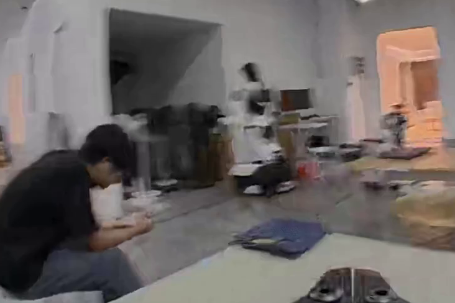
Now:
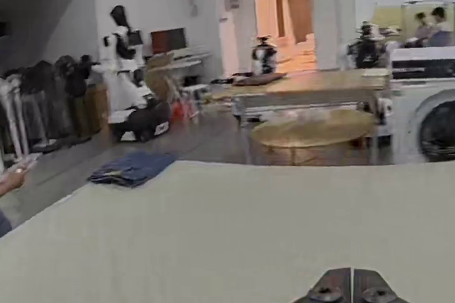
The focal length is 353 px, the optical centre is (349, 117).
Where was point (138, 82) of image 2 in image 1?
[267, 138]
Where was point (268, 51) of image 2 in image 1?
[399, 120]
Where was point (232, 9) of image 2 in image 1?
[358, 73]
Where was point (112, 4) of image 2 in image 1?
[242, 60]
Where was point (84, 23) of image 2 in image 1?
[212, 75]
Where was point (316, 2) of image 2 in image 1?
[440, 70]
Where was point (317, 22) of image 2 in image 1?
[442, 90]
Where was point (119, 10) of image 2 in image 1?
[251, 67]
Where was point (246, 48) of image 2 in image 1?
[374, 114]
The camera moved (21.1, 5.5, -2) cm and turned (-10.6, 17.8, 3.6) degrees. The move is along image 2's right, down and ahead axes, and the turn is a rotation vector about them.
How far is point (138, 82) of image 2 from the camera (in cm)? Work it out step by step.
In image 1: (267, 138)
Lens distortion: too large to triangulate
Estimated depth ≈ 357.1 cm
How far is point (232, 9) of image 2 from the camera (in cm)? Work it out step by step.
In image 1: (358, 73)
Lens distortion: too large to triangulate
Estimated depth ≈ 627.3 cm
